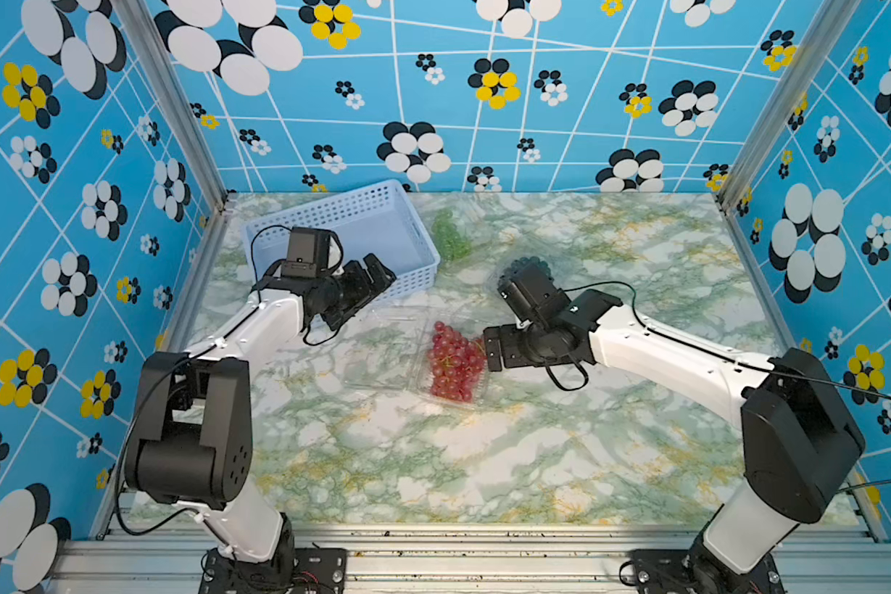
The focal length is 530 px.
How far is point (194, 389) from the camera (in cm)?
50.7
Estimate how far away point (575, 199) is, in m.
1.228
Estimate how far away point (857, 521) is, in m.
0.803
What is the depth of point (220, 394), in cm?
47.1
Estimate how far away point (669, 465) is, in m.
0.850
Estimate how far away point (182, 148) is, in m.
1.117
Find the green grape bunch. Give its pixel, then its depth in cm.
(449, 239), 112.6 cm
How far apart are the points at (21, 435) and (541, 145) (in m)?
1.016
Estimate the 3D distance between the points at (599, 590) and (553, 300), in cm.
42.0
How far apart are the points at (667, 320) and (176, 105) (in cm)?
103.8
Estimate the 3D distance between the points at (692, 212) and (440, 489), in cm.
81.5
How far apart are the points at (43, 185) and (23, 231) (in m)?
0.077
